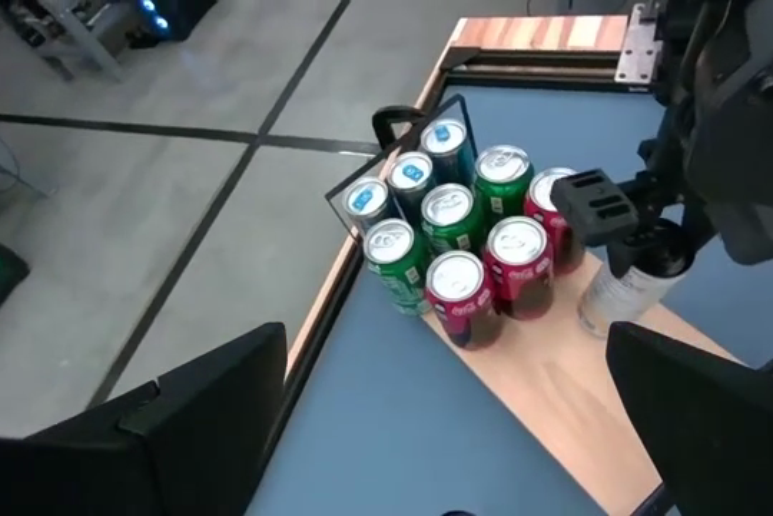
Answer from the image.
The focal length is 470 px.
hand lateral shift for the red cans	Right: 8 cm.
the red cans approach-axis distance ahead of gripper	33 cm.
